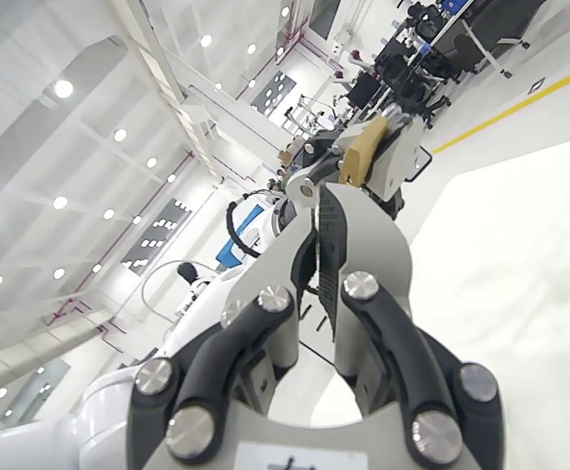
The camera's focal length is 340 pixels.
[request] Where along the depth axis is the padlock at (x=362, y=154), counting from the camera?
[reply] approximately 17.8 centimetres
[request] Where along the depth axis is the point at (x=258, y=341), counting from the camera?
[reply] approximately 8.1 centimetres
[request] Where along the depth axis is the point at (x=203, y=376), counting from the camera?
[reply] approximately 7.3 centimetres
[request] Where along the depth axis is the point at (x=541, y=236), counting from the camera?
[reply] approximately 38.0 centimetres
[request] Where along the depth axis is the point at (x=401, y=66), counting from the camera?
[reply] approximately 422.7 centimetres
